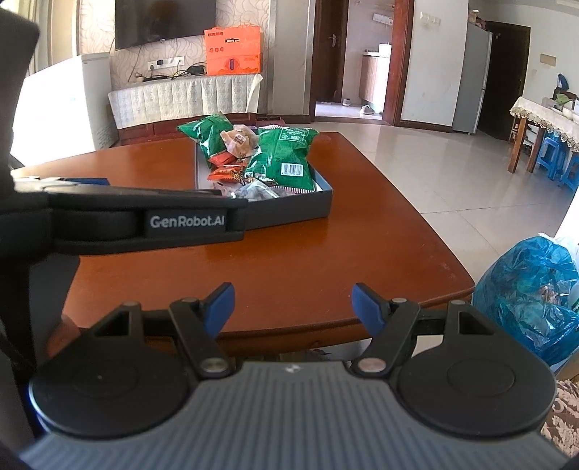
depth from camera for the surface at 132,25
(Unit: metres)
1.479 metres
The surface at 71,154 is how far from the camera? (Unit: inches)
58.9 inches
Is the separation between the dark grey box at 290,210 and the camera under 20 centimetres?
nope
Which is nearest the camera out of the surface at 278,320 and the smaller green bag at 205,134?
the surface at 278,320
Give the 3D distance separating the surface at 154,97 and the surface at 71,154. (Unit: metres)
0.813 metres
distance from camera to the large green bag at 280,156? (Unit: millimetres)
378 millimetres
